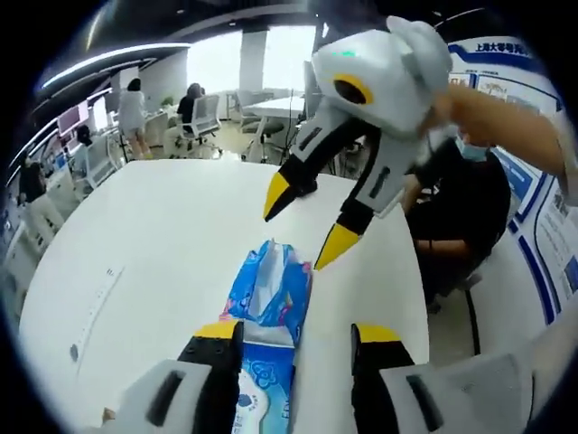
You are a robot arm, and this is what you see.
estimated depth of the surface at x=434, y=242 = 64.9 cm
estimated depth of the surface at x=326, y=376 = 18.9 cm
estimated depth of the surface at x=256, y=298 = 20.0 cm
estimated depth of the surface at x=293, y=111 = 145.5 cm
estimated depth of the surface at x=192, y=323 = 21.8 cm
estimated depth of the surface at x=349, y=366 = 19.9 cm
